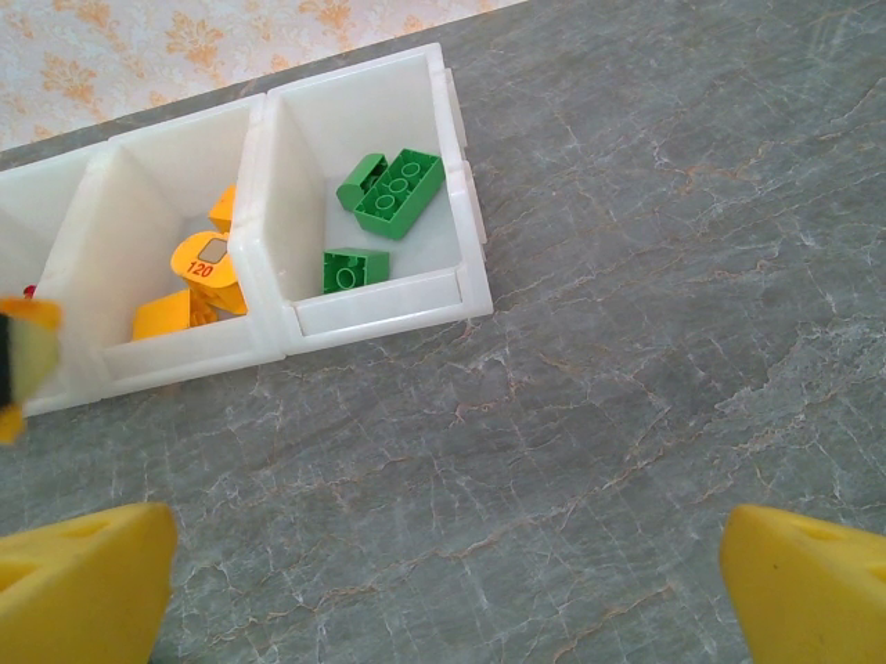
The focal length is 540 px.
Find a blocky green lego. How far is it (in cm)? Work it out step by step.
Location: (349, 269)
Endpoints: (324, 271), (388, 271)
Size in pixels = 388 - 324 = 64 px
Physical size: about 3.9 cm
Depth = focal length * physical size / size in pixels = 540 * 3.9 / 64 = 32.9 cm
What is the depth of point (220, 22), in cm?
52.0
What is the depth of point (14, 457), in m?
0.347
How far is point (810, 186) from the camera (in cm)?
31.7
